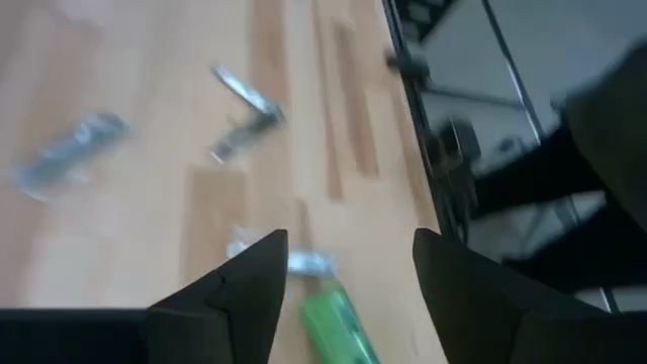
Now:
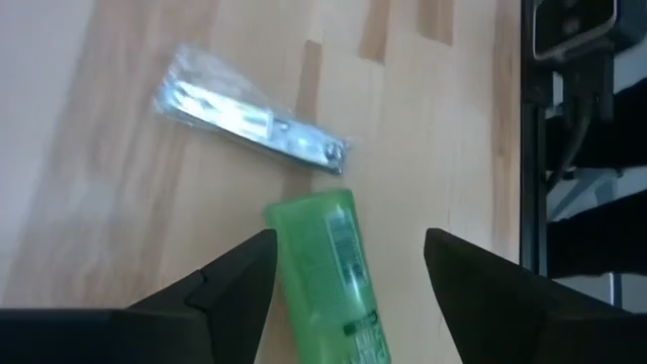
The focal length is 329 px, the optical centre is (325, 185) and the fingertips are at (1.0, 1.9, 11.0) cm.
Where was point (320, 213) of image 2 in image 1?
[329, 302]
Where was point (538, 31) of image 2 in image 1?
[428, 155]
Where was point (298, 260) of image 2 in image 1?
[324, 332]
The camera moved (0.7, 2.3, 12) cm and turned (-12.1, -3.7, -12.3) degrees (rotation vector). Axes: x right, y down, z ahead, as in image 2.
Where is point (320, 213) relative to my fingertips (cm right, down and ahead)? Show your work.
Same point in image 1: (329, 302)
Lens distortion: small, but the point shifts too little to triangulate reliably
Depth ≈ 12.6 cm
Right of the camera = (x − centre x) × depth / focal length = (320 − 325) × 12.6 / 329 = -0.2 cm
Down from the camera = (y − centre y) × depth / focal length = (213 − 185) × 12.6 / 329 = 1.1 cm
Offset = (right, down, depth) − fingertips = (-0.2, 1.1, 12.6) − (1.0, 1.9, 11.0) = (-1.2, -0.8, 1.6) cm
If I closed now, would that point be between the fingertips? no
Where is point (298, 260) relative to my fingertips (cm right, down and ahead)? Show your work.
Same point in image 1: (324, 332)
Lens distortion: small, but the point shifts too little to triangulate reliably
Depth ≈ 12.4 cm
Right of the camera = (x − centre x) × depth / focal length = (298 − 325) × 12.4 / 329 = -1.0 cm
Down from the camera = (y − centre y) × depth / focal length = (260 − 185) × 12.4 / 329 = 2.8 cm
Offset = (right, down, depth) − fingertips = (-1.0, 2.8, 12.4) − (1.0, 1.9, 11.0) = (-2.0, 0.9, 1.4) cm
If I closed now, would that point be between the fingertips? maybe
